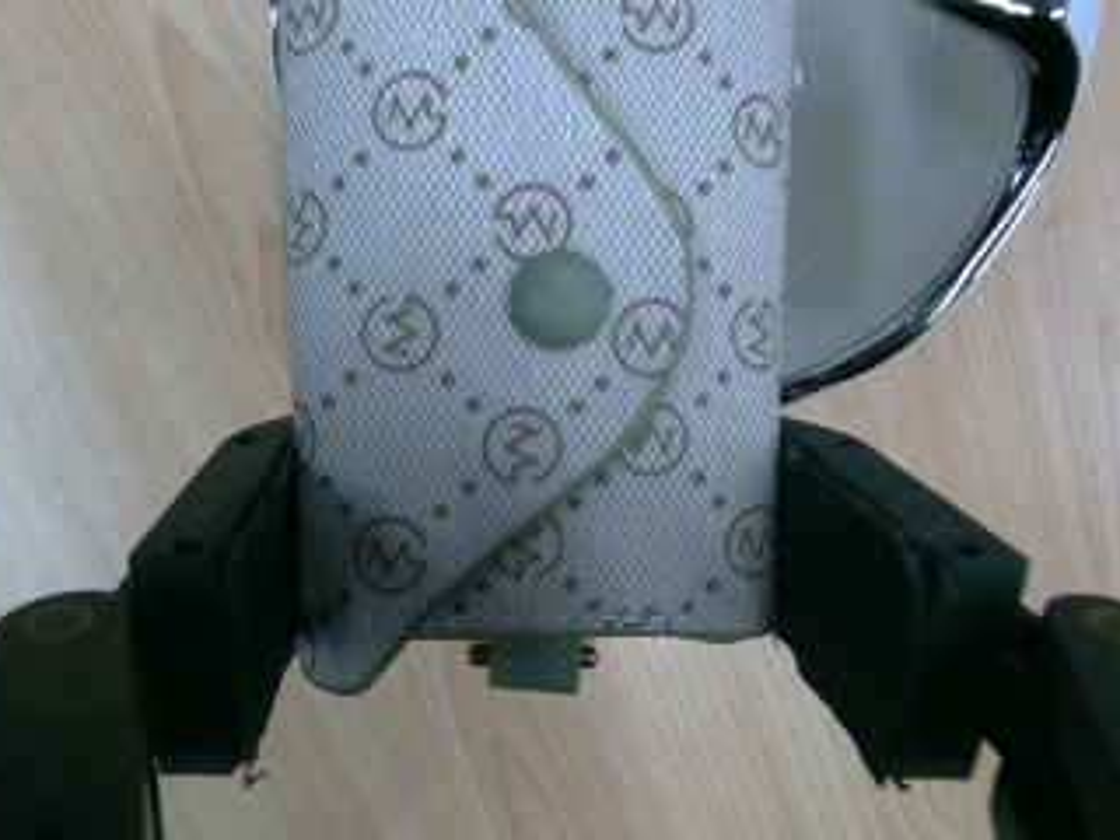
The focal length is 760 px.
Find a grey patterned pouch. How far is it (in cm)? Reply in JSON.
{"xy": [533, 330], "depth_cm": 8.1}
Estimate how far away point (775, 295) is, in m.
0.084
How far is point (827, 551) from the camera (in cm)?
8.0
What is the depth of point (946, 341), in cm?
23.1
